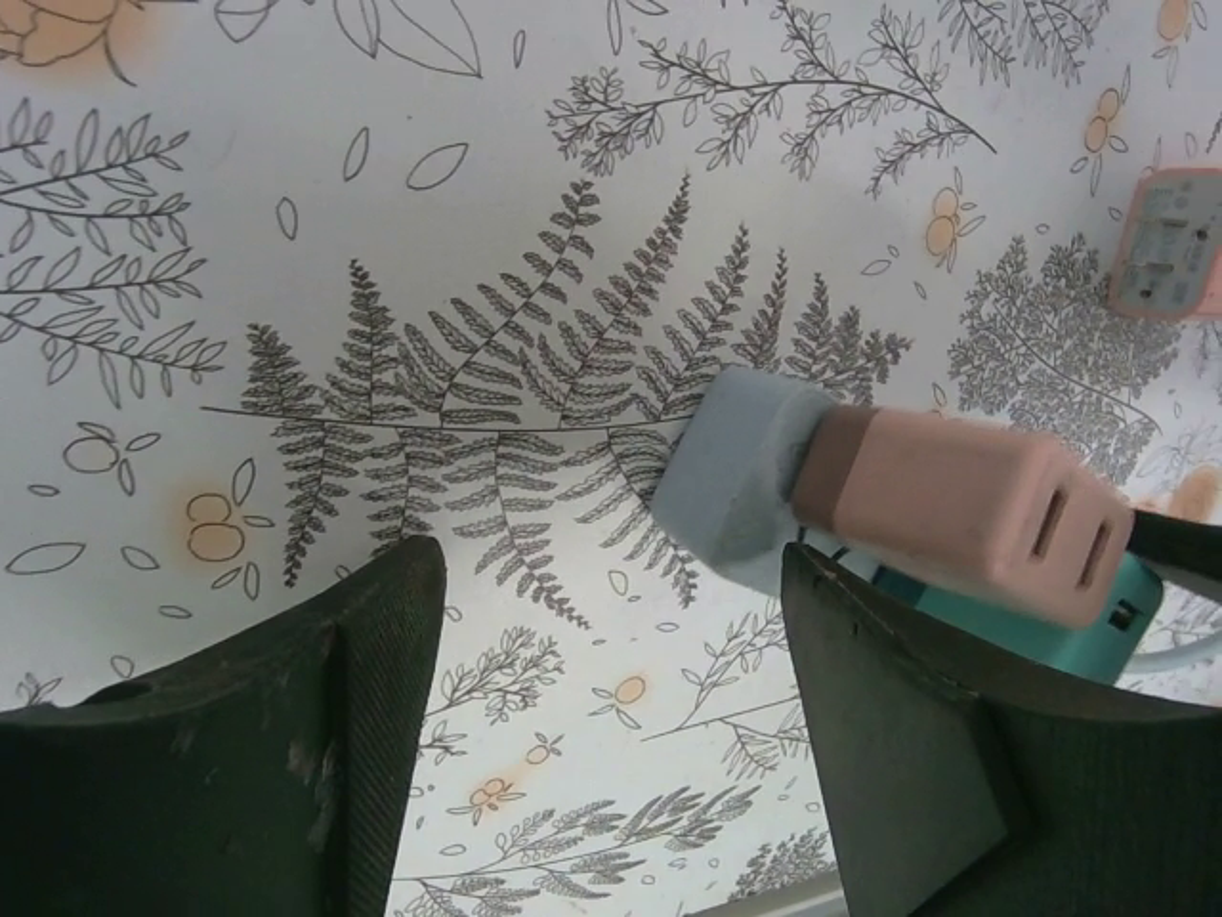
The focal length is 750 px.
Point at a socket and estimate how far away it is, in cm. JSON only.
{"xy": [1169, 262], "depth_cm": 21.4}
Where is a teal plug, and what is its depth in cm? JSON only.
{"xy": [1096, 650], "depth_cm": 14.4}
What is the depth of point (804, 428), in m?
0.15
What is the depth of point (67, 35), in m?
0.10
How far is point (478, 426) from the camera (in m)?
0.15
